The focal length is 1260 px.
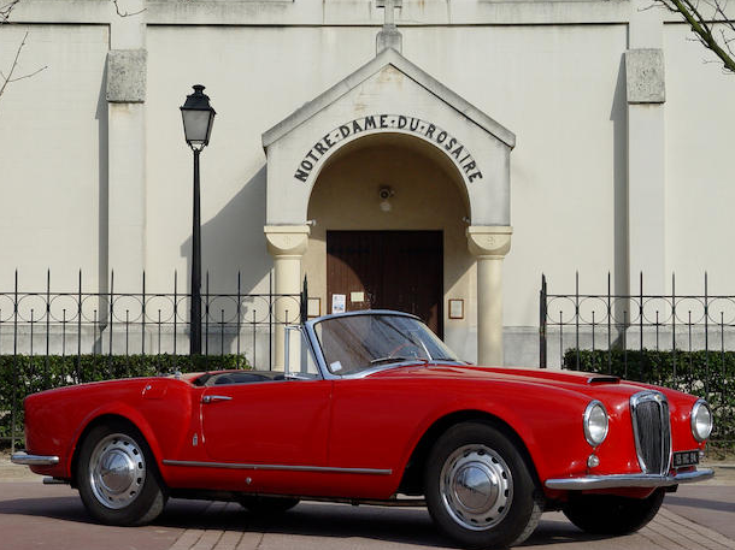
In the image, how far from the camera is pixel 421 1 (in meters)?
20.0

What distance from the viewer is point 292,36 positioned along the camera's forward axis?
20.0m

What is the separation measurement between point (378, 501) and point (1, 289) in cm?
1364

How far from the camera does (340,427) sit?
760 centimetres

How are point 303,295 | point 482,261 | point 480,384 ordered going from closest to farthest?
point 480,384 → point 303,295 → point 482,261

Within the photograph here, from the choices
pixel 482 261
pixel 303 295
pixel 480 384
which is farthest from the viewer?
pixel 482 261

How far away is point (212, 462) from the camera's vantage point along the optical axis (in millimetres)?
8065

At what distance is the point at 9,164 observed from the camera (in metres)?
19.9

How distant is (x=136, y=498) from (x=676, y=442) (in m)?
3.50

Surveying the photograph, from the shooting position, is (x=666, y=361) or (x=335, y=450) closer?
(x=335, y=450)

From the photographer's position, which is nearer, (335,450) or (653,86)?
(335,450)

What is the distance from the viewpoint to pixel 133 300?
63.4 feet

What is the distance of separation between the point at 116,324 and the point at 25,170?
9.67 ft

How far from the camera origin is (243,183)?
1996 cm

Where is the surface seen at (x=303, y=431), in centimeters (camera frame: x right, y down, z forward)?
(-40, 96, 772)

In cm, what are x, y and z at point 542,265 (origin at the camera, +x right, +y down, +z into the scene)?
(277, -15, 1992)

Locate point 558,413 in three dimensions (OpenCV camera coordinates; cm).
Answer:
(107, 77, 703)

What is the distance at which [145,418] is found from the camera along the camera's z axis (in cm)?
832

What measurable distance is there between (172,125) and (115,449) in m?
12.2

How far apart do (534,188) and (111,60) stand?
274 inches

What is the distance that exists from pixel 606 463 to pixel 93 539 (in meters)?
3.17

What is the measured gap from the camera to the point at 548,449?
701 cm

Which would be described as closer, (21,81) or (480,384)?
(480,384)
